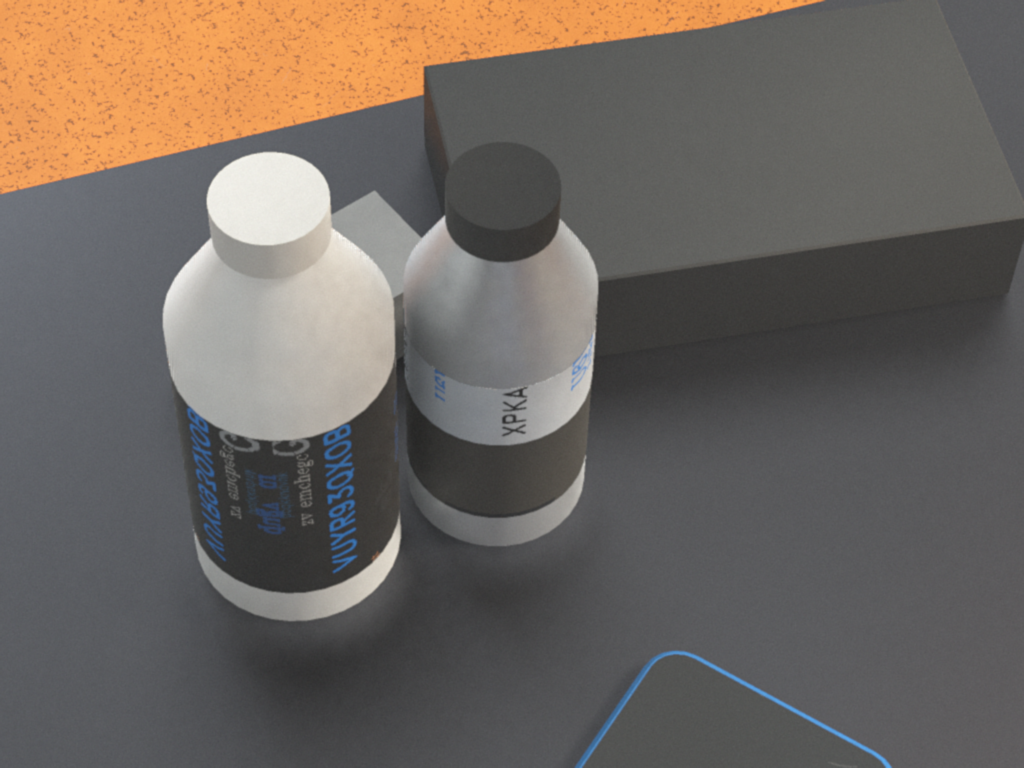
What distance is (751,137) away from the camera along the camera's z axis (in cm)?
77.4

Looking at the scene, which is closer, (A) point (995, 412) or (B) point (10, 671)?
(B) point (10, 671)

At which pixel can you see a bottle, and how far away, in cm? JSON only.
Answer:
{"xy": [498, 352], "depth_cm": 65.4}

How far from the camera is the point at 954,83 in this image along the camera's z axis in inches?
31.07

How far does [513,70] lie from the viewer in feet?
2.59

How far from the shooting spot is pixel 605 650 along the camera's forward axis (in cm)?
70.7

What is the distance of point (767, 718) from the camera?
2.251 ft

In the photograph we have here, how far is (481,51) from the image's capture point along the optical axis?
6.167ft

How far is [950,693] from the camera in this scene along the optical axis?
0.70 meters

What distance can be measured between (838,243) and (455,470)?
0.462ft

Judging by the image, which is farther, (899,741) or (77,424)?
(77,424)

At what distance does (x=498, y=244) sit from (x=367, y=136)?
0.652 feet

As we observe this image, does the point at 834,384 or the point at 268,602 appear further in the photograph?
the point at 834,384

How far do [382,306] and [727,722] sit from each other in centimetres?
15.3

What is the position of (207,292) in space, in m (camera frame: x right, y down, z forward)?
(-0.076, -0.023, 0.624)

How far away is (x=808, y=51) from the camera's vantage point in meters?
0.80

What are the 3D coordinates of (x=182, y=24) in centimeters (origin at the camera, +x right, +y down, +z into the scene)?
(-25.1, -27.3, 189.0)

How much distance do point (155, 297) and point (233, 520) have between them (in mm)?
128
